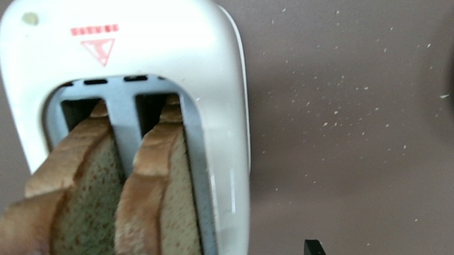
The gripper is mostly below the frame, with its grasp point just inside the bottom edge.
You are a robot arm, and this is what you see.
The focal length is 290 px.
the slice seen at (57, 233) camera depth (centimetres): 11.2
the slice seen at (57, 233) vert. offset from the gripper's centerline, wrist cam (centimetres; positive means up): +2.9
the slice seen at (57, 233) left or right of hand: left
